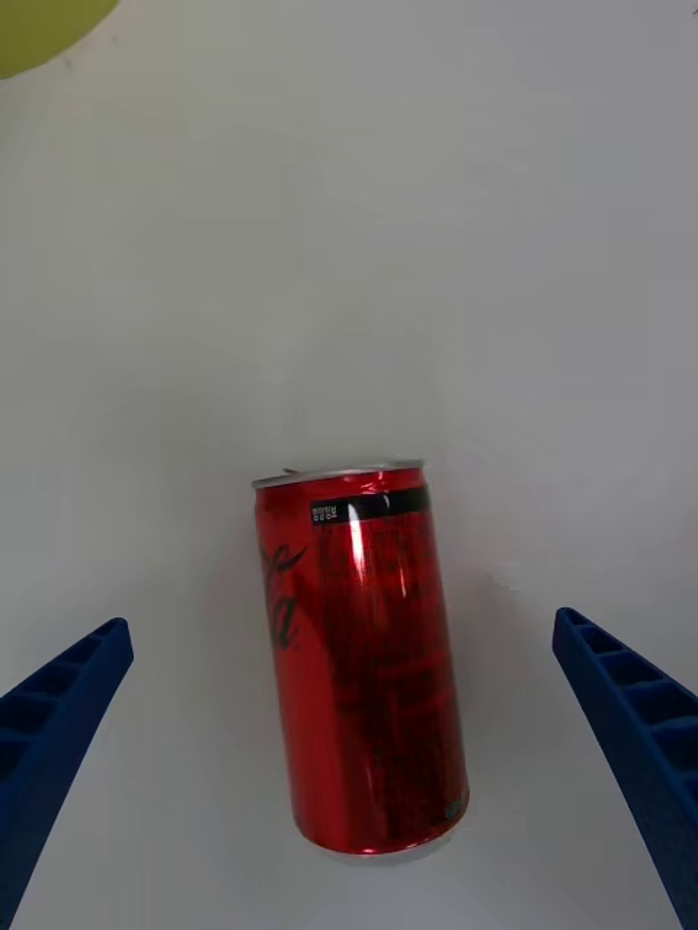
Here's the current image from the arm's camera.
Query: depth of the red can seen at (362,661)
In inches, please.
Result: 5.8 inches.
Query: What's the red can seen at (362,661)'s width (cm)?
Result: 4.9 centimetres.
